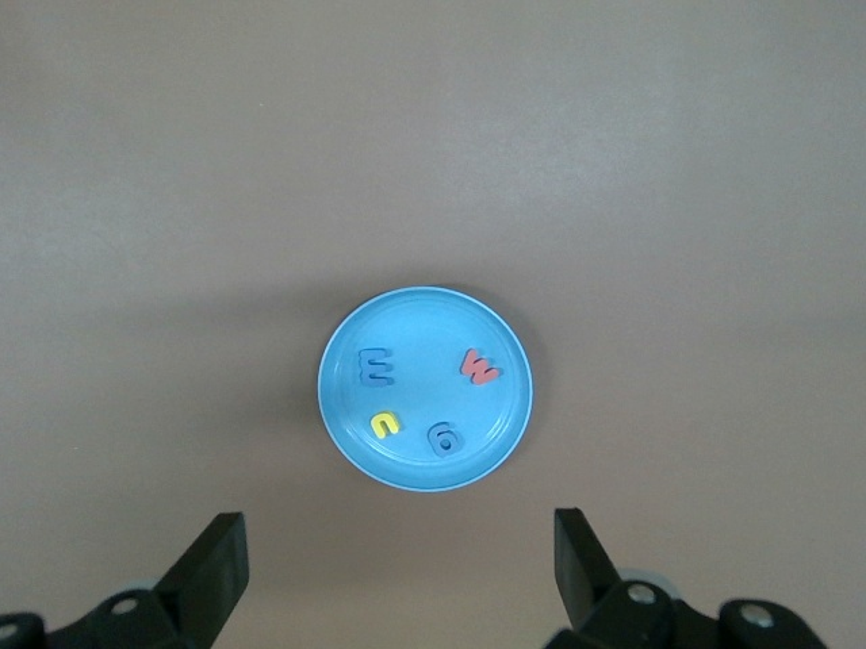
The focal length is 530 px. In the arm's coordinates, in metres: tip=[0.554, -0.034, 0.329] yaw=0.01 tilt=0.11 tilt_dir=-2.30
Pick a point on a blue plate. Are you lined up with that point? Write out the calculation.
Blue plate: at (353, 448)
Going straight down, the gripper lands at: (446, 322)
Offset right in the picture ≈ -0.089 m
Offset up in the picture ≈ -0.120 m
Picture right, in the arm's axes = (cos(yaw), sin(yaw)) = (cos(0.01), sin(0.01)) = (1.000, 0.010)
Picture up, in the arm's axes = (-sin(yaw), cos(yaw)) = (-0.010, 1.000)
Move = offset right × picture right + offset up × picture up = -0.089 × (1.000, 0.010) + (-0.120) × (-0.010, 1.000) = (-0.088, -0.121) m
Goal = tip + move = (0.554, -0.034) + (-0.088, -0.121) = (0.466, -0.155) m
Distance to move = √((-0.088)² + (-0.121)²) = 0.150 m
Lined up (within 0.02 m)? 0.150 ≥ 0.02, so no
